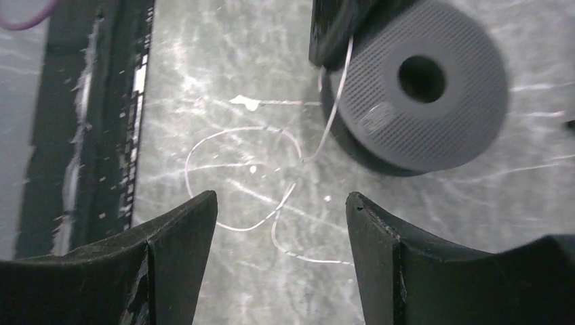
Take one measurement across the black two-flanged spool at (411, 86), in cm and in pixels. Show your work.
Actual size ≈ 17.9 cm
Endpoints: (347, 71), (507, 110)
Size in the image = √((507 - 347)² + (110 - 71)²) = 165 px
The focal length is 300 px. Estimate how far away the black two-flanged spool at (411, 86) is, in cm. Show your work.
Depth = focal length · actual size / size in the image = 300 · 17.9 / 165 = 32.5 cm
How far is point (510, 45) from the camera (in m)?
0.405
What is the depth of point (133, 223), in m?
0.331
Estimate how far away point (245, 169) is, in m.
0.350
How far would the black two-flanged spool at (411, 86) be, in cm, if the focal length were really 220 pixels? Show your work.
Depth = focal length · actual size / size in the image = 220 · 17.9 / 165 = 23.9 cm
